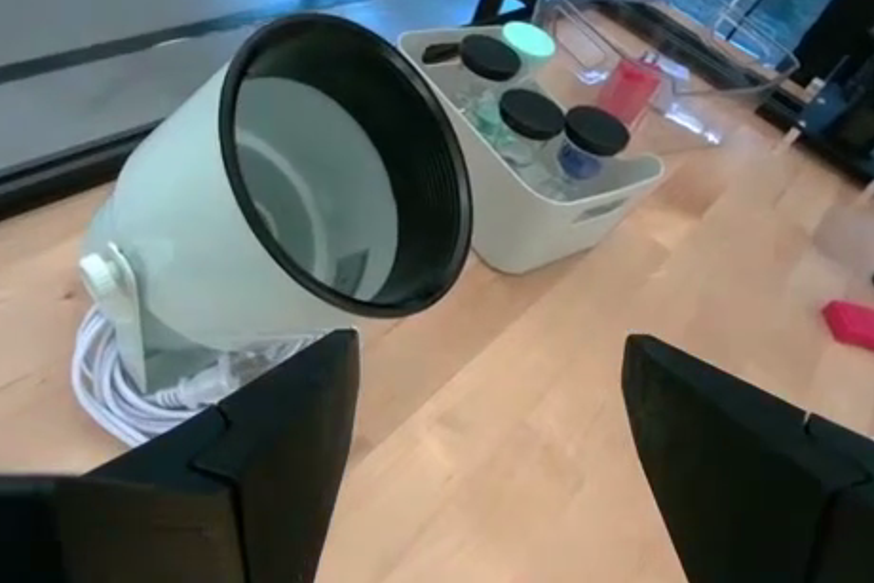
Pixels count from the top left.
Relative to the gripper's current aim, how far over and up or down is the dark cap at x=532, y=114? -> 5 cm to the right; 0 cm up
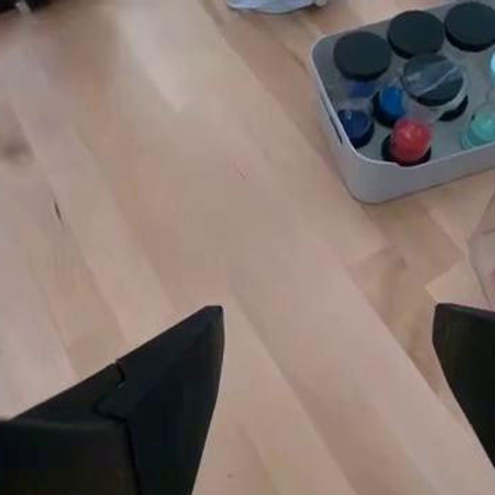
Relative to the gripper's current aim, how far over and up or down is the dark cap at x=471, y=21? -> 13 cm to the right; 10 cm up
